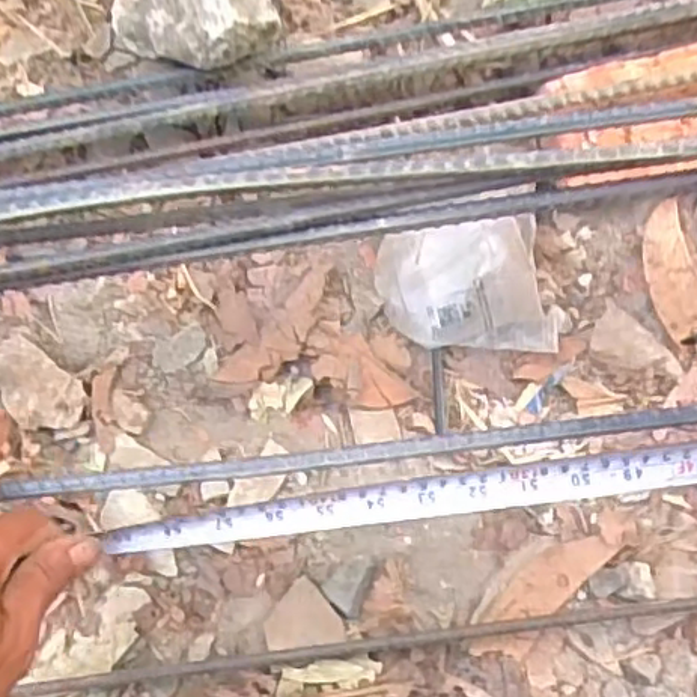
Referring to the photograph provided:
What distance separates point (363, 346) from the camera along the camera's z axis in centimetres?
56.7

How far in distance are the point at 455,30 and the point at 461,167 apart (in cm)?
21.9

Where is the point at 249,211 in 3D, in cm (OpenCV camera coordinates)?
(-5.1, -6.9, 43.0)

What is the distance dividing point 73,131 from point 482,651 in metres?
0.428

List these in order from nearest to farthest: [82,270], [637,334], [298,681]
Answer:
1. [82,270]
2. [298,681]
3. [637,334]

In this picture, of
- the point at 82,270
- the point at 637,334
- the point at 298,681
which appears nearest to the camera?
the point at 82,270

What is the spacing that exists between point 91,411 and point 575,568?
337mm

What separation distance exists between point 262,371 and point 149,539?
179 mm

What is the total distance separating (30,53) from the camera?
0.588 metres

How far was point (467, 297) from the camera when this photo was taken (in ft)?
1.832

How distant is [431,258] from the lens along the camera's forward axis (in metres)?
0.564

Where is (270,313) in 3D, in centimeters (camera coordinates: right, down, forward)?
(-5.3, -2.3, 56.4)

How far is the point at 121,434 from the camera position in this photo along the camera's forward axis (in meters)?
0.554

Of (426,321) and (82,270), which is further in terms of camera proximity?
(426,321)

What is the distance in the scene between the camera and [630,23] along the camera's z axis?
0.553m

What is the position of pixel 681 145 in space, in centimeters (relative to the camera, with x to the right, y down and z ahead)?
(16.0, -9.7, 41.4)

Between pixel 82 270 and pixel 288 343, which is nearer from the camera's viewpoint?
pixel 82 270

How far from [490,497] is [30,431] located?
31.0 cm

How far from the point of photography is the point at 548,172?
41.4cm

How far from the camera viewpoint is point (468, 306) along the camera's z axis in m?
0.560

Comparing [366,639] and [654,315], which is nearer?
[366,639]

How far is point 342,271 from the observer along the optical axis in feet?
1.913

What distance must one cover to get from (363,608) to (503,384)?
0.581ft
